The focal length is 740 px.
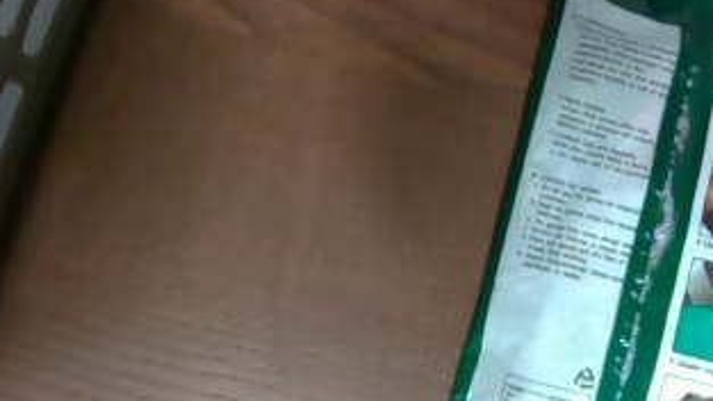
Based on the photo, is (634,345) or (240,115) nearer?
(634,345)

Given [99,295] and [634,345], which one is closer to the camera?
[634,345]

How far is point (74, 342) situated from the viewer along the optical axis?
11.84 inches

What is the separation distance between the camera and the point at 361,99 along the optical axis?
1.004 feet

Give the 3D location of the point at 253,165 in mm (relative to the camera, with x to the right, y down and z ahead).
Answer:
(-39, -14, 305)

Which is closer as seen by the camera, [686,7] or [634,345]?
[634,345]

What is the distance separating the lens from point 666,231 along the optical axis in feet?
0.916

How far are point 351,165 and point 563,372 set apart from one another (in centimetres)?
11.7

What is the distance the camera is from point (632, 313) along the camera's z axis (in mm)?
275

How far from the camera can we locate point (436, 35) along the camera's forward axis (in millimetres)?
308

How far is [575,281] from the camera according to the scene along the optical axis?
10.99 inches

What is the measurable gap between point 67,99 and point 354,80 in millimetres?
110

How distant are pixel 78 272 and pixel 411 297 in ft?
0.413

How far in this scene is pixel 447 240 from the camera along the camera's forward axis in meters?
0.299

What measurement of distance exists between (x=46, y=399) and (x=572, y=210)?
0.693 ft

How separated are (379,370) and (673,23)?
0.620ft

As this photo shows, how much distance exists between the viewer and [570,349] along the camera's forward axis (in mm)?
275

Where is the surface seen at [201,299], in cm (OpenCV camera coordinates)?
(-5.8, 3.8, 30.0)

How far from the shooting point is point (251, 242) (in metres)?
0.302

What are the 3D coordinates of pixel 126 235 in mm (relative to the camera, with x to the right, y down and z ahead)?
(-86, 14, 304)

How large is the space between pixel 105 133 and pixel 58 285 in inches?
2.38
